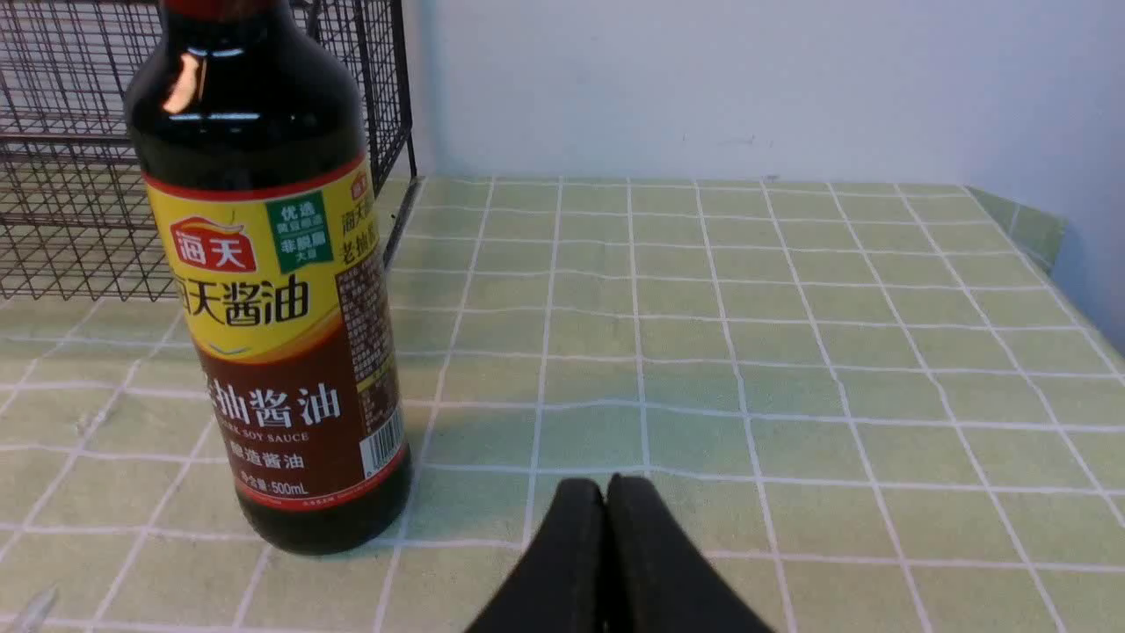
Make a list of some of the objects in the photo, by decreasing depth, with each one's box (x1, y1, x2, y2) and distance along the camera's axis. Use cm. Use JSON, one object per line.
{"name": "black wire mesh basket", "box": [0, 0, 417, 300], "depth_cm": 49.8}
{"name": "soy sauce bottle", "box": [125, 0, 410, 554], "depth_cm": 20.0}

